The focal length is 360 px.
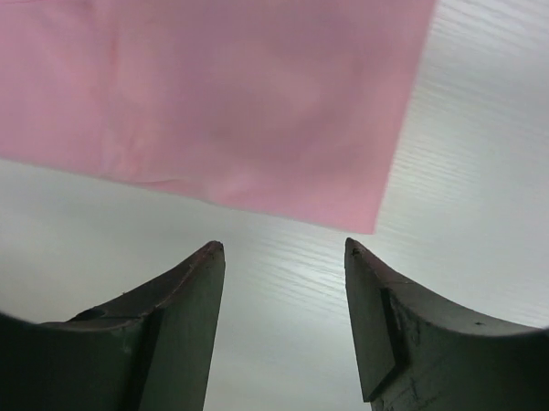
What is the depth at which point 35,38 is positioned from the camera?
21.9cm

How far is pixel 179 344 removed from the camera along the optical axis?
0.089m

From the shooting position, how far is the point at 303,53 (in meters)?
0.209

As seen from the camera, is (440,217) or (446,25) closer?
(446,25)

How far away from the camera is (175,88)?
22.0 cm

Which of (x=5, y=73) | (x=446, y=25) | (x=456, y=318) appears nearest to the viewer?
(x=456, y=318)

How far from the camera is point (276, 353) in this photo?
0.265 m

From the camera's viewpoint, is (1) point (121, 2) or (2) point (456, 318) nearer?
(2) point (456, 318)

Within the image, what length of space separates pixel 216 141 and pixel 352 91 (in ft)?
0.290

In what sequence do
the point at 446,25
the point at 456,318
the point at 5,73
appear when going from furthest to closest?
the point at 5,73, the point at 446,25, the point at 456,318

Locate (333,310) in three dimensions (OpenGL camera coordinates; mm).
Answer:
(42, -75, -252)

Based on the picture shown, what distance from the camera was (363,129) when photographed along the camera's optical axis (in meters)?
0.217

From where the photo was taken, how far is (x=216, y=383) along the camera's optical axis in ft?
0.905

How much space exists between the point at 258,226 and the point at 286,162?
4.7 cm

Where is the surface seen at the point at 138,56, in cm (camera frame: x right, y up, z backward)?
(-8.3, 9.1, -21.7)

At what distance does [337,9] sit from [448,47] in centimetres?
6.7

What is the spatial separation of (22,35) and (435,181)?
271 millimetres

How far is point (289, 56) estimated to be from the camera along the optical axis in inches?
8.26

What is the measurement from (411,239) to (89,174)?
0.218 metres

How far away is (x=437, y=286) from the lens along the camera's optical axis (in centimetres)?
24.1

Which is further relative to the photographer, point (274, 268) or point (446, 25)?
point (274, 268)

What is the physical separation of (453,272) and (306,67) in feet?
0.542

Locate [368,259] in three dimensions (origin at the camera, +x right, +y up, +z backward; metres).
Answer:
(0.031, -0.018, -0.117)
